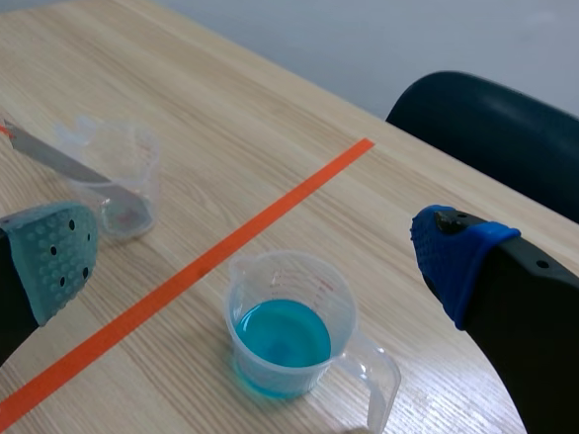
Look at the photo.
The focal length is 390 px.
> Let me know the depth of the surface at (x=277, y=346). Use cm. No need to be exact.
32 cm from the camera.
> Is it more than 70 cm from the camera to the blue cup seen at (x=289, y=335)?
Nope.
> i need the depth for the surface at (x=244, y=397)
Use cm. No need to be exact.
Roughly 31 cm from the viewpoint.
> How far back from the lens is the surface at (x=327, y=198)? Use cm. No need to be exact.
Approximately 47 cm.
